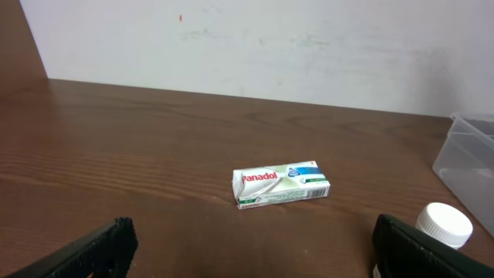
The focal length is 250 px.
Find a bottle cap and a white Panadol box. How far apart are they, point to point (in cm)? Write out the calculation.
Bottle cap: at (443, 222), depth ≈ 17.6 cm
White Panadol box: at (270, 184), depth ≈ 31.7 cm
Gap in the image plane ≈ 11.1 cm
Depth gap = 31.7 − 17.6 = 14.1 cm
Distance = √(gap in the image plane² + depth gap²) = √(11.1² + 14.1²) = 17.9 cm
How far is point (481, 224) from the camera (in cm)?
31.9
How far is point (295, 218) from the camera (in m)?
0.310
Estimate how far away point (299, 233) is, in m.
0.291
